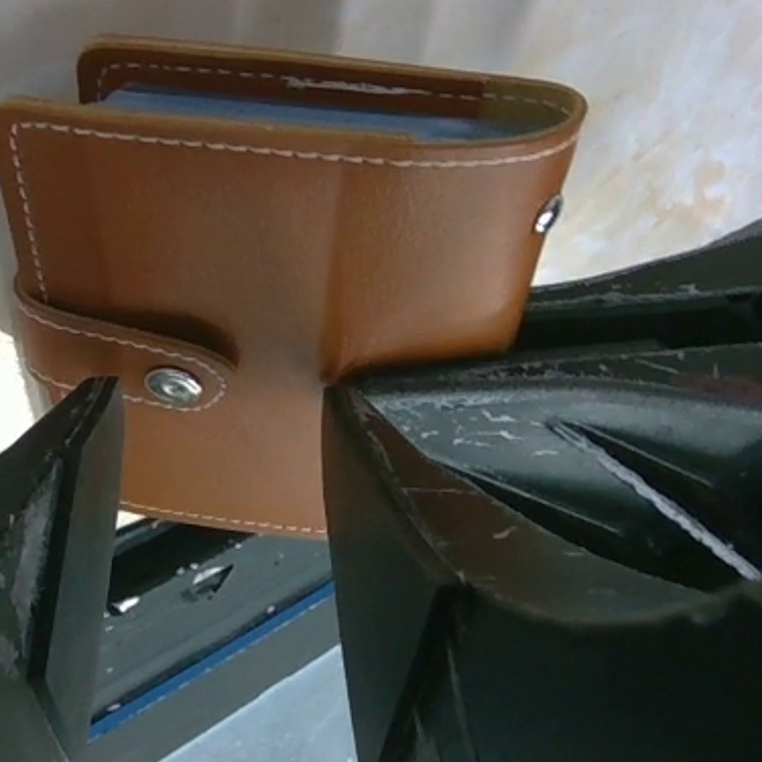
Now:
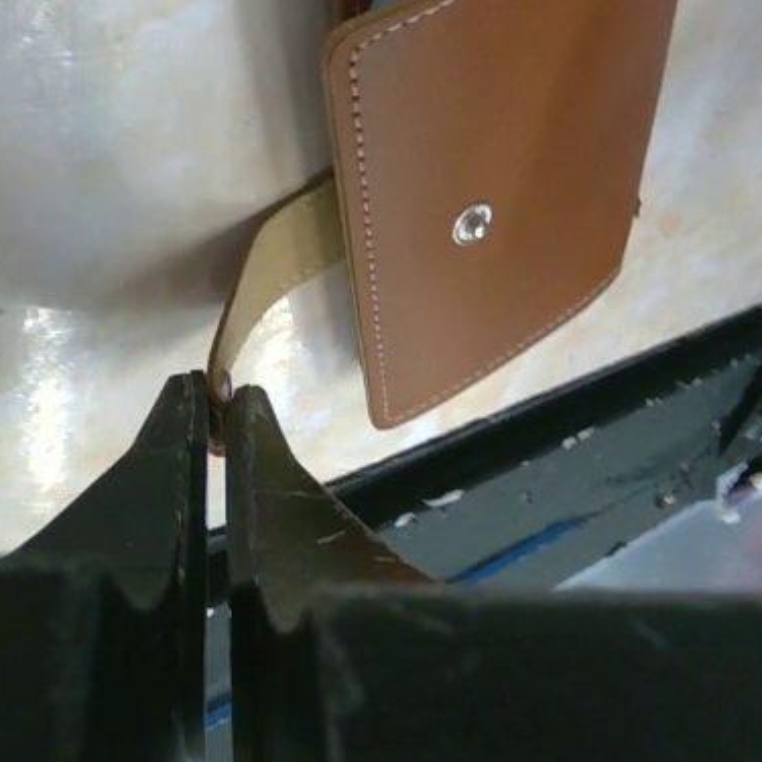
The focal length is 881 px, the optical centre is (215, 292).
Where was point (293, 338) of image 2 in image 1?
hidden
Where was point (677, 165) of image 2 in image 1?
hidden
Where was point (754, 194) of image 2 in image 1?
[628, 171]
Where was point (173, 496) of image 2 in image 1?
on the gripper
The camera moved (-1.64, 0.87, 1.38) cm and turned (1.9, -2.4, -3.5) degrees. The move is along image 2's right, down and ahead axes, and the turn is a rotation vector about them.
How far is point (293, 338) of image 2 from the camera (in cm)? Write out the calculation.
Same point in image 1: hidden, so can't triangulate
Depth by eye ≈ 18.2 cm
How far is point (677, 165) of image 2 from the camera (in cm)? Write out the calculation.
Same point in image 1: hidden, so can't triangulate
Depth by eye ≈ 22.6 cm
